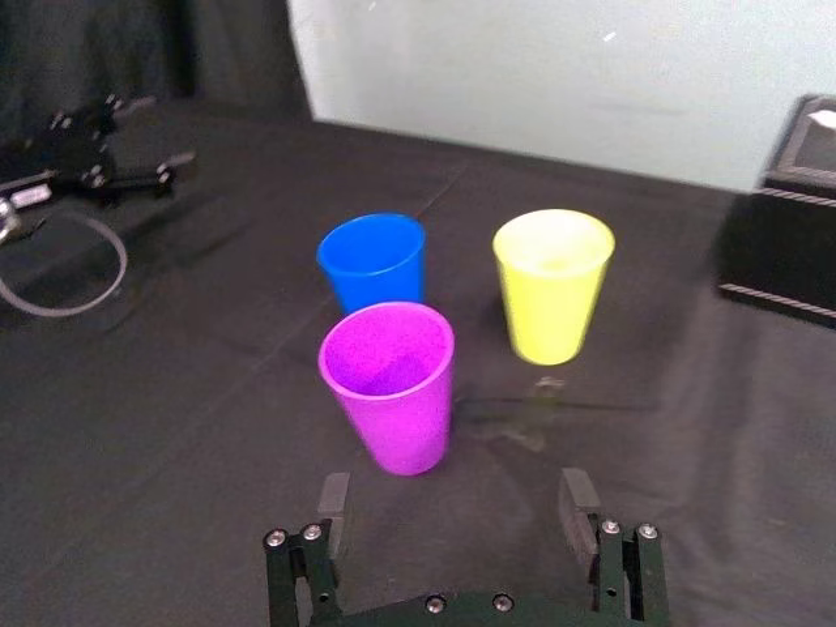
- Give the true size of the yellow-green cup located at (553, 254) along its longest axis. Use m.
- About 0.094 m
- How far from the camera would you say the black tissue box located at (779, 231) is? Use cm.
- About 30.8 cm
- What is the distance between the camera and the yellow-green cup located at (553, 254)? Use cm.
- About 32.5 cm
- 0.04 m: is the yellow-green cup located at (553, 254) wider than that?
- Yes
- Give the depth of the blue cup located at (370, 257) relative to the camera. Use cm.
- About 35.3 cm
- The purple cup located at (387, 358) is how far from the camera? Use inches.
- About 11.3 in
